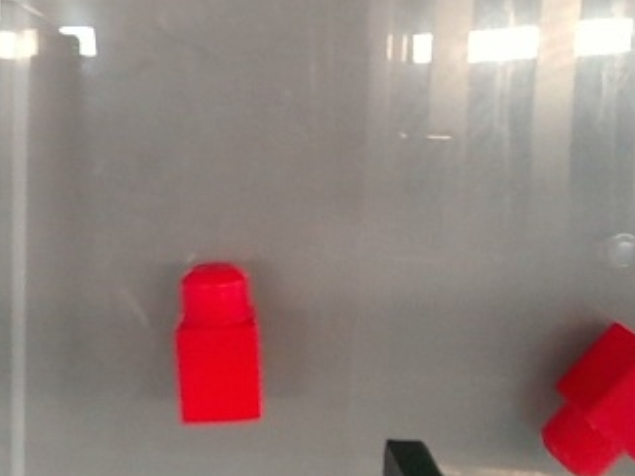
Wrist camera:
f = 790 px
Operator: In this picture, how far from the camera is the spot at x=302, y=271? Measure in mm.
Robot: 330 millimetres, roughly.
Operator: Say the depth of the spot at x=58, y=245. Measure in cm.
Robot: 31.9 centimetres or so.
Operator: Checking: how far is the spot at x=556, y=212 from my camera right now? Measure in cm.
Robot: I'd estimate 33.5 centimetres.
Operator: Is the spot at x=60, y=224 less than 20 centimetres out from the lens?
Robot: no
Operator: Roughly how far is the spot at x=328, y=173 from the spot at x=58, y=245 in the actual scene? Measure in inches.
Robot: Just about 4.6 inches.
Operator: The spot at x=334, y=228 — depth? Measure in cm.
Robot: Roughly 32.8 centimetres.
